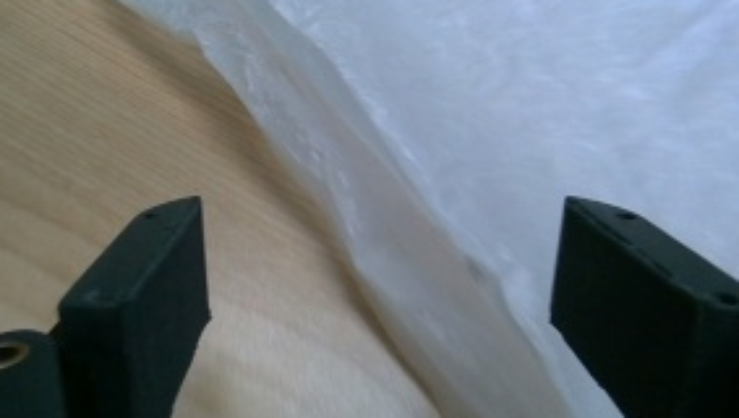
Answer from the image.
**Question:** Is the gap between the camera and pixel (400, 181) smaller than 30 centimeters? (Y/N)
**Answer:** Y

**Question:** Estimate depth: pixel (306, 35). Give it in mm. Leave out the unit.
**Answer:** 182

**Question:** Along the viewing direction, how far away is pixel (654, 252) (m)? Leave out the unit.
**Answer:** 0.082

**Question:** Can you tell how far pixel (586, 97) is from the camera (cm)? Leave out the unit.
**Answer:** 18.2

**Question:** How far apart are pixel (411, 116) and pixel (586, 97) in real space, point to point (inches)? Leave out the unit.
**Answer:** 2.3

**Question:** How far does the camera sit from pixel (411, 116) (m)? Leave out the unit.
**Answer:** 0.169

